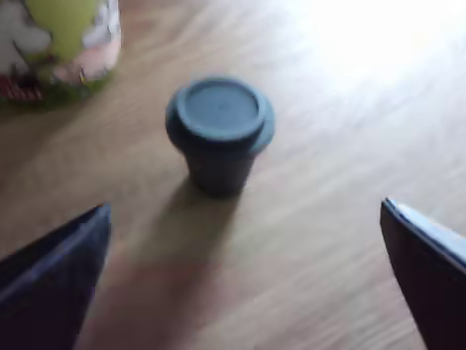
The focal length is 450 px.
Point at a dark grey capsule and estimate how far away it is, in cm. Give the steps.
Location: (219, 132)
Edges: (167, 104), (256, 157)
Size in the image = √((256 − 167)² + (157 − 104)²) = 104 px
Real size ≈ 3.4 cm
Depth = focal length × real size ÷ size in the image = 450 × 3.4 ÷ 104 = 14.7 cm
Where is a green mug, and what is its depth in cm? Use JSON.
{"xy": [14, 3], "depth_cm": 15.1}
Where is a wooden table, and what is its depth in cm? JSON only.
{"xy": [381, 72], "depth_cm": 21.8}
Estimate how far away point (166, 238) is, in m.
0.160
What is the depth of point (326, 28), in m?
0.239
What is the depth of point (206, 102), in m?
0.147
